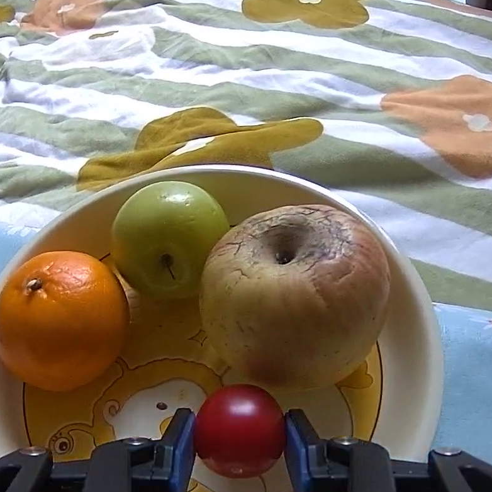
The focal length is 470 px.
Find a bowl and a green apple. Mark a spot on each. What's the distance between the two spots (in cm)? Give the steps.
Bowl: at (388, 403), depth ≈ 18.1 cm
Green apple: at (165, 233), depth ≈ 19.5 cm
Offset across the image ≈ 11.6 cm
Depth offset = 19.5 - 18.1 = 1.4 cm
Total distance = √(offset across the image² + depth offset²) = √(11.6² + 1.4²) = 11.7 cm
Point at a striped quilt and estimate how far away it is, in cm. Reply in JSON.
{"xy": [4, 90], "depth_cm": 76.9}
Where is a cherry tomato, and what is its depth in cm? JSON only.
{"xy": [238, 426], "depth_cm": 13.0}
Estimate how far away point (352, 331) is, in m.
0.16
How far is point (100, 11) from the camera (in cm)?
88.5
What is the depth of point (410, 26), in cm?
74.7
